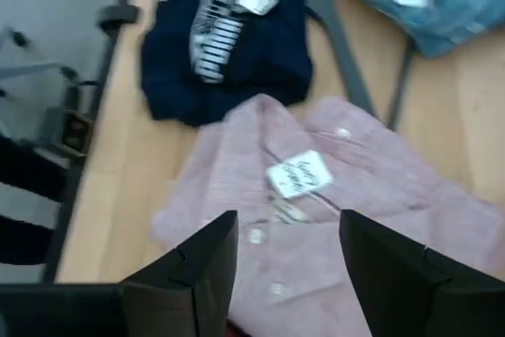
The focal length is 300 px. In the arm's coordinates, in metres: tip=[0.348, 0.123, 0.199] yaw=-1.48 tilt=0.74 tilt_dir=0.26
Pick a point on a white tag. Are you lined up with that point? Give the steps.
White tag: at (299, 174)
Where the gripper would land if lowered vertically: (299, 257)
Error right in the picture: about 0.004 m
Error up in the picture: about 0.072 m
Picture right, in the arm's axes = (cos(yaw), sin(yaw)) = (cos(-1.48), sin(-1.48)) = (0.091, -0.996)
Picture up, in the arm's axes = (-sin(yaw), cos(yaw)) = (0.996, 0.091)
Move = error right * picture right + error up * picture up = 0.004 * (0.091, -0.996) + 0.072 * (0.996, 0.091) = (0.072, 0.003) m
Target = tip + move = (0.348, 0.123) + (0.072, 0.003) = (0.420, 0.126) m
Length of the move = sqrt(0.072^2 + 0.003^2) = 0.072 m
Lined up (within 0.02 m)? 0.072 >= 0.02, so no
